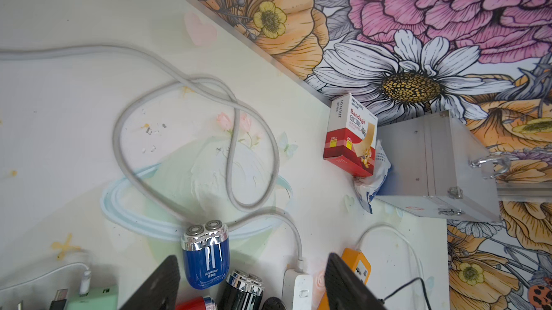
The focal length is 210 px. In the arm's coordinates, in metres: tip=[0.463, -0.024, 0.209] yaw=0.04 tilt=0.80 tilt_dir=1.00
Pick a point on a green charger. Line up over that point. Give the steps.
Green charger: at (92, 308)
Spot straight below the gripper: (175, 216)
Gap right in the picture ≈ -0.073 m
Gap up in the picture ≈ -0.071 m
Picture right, in the arm's axes = (cos(yaw), sin(yaw)) = (cos(0.04), sin(0.04)) = (0.999, 0.040)
Picture up, in the arm's axes = (-sin(yaw), cos(yaw)) = (-0.040, 0.999)
Move = gap right * picture right + gap up * picture up = -0.073 * (0.999, 0.040) + (-0.071) * (-0.040, 0.999) = (-0.070, -0.074) m
Target = tip + move = (0.463, -0.024) + (-0.070, -0.074) = (0.393, -0.098) m
Distance to move = sqrt((-0.070)^2 + (-0.074)^2) = 0.102 m
Lined up before the move (within 0.02 m)? 0.102 >= 0.02, so no
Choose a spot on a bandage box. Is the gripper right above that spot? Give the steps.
Bandage box: at (351, 139)
Spot straight below the gripper: (175, 216)
Gap right in the picture ≈ 0.319 m
Gap up in the picture ≈ 0.121 m
Picture right, in the arm's axes = (cos(yaw), sin(yaw)) = (cos(0.04), sin(0.04)) = (0.999, 0.040)
Picture up, in the arm's axes = (-sin(yaw), cos(yaw)) = (-0.040, 0.999)
Move = gap right * picture right + gap up * picture up = 0.319 * (0.999, 0.040) + 0.121 * (-0.040, 0.999) = (0.314, 0.134) m
Target = tip + move = (0.463, -0.024) + (0.314, 0.134) = (0.777, 0.110) m
Distance to move = sqrt(0.314^2 + 0.134^2) = 0.341 m
Lined up (within 0.02 m)? 0.341 >= 0.02, so no
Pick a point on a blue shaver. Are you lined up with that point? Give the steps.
Blue shaver: at (206, 249)
Spot straight below the gripper: (175, 216)
Gap right in the picture ≈ 0.031 m
Gap up in the picture ≈ -0.032 m
Picture right, in the arm's axes = (cos(yaw), sin(yaw)) = (cos(0.04), sin(0.04)) = (0.999, 0.040)
Picture up, in the arm's axes = (-sin(yaw), cos(yaw)) = (-0.040, 0.999)
Move = gap right * picture right + gap up * picture up = 0.031 * (0.999, 0.040) + (-0.032) * (-0.040, 0.999) = (0.032, -0.031) m
Target = tip + move = (0.463, -0.024) + (0.032, -0.031) = (0.495, -0.055) m
Distance to move = sqrt(0.032^2 + (-0.031)^2) = 0.045 m
Lined up (within 0.02 m)? 0.045 >= 0.02, so no
